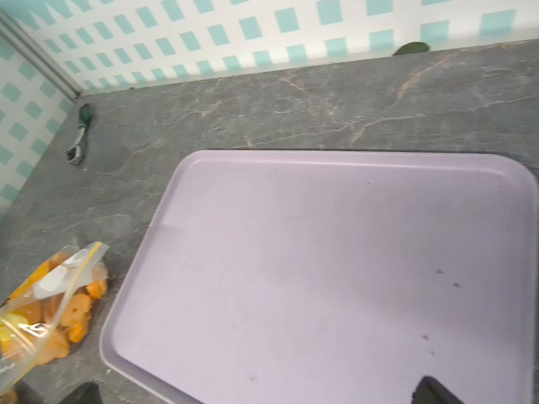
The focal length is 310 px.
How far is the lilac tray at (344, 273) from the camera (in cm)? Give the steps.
Actual size: about 40.9 cm
Edges: (102, 327), (535, 337)
Size in pixels = sqrt((535 - 102)^2 + (337 - 327)^2) = 433 px
Distance from the camera = focal length * actual size / size in pixels = 310 * 40.9 / 433 = 29.3 cm
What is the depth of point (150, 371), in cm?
32.6
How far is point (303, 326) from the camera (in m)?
0.280
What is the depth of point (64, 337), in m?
0.375
